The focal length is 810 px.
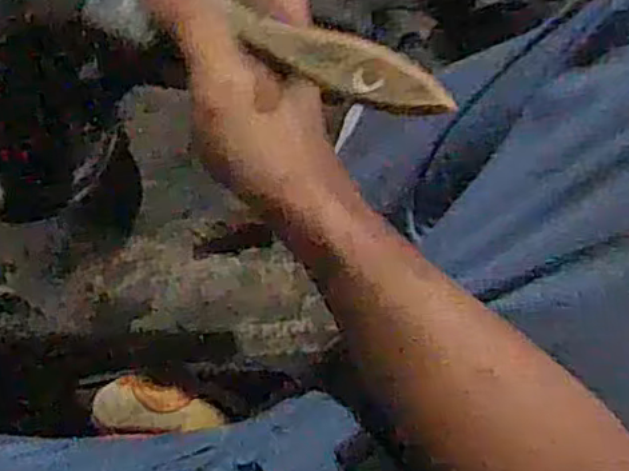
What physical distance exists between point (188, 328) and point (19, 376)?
0.576ft

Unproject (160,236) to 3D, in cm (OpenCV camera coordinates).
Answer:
(-15.7, 0.2, 80.7)

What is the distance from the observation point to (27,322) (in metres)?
0.773

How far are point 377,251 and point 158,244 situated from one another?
468 mm

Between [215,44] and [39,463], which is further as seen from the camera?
[39,463]

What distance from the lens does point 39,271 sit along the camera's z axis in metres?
0.779

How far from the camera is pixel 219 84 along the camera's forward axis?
32.3 cm

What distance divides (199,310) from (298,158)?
0.489m

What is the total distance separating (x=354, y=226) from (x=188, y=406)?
0.273 metres

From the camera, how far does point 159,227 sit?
807 mm

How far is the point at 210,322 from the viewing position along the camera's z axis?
32.10 inches

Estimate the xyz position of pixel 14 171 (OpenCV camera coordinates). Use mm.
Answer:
(-295, -63, 765)

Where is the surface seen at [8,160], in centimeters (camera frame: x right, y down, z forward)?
(-29.9, -7.3, 76.2)

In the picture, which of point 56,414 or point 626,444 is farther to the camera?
point 56,414

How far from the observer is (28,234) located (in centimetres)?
77.6

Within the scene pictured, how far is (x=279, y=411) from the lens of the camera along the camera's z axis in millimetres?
474

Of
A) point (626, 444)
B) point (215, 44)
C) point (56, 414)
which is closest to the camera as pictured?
point (215, 44)

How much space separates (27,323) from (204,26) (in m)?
0.542

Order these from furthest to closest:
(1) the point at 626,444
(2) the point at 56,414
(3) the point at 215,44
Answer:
(2) the point at 56,414 > (1) the point at 626,444 > (3) the point at 215,44

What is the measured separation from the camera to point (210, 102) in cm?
32.7

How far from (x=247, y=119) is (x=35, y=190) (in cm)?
50.8

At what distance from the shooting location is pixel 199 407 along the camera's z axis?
583mm

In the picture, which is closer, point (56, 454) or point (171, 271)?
point (56, 454)
